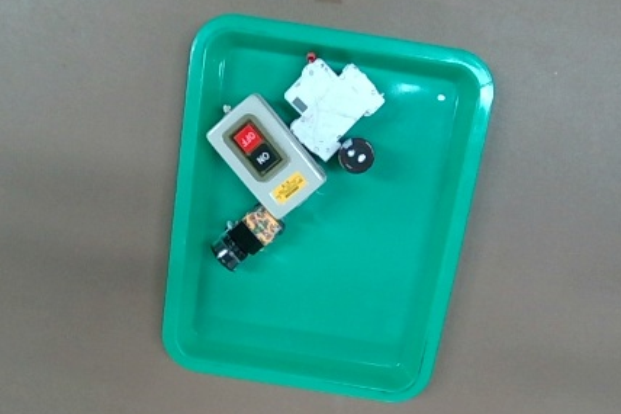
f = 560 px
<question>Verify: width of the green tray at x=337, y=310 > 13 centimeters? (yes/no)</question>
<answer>Yes.</answer>
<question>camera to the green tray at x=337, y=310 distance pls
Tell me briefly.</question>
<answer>The range from the camera to the green tray at x=337, y=310 is 56 centimeters.</answer>
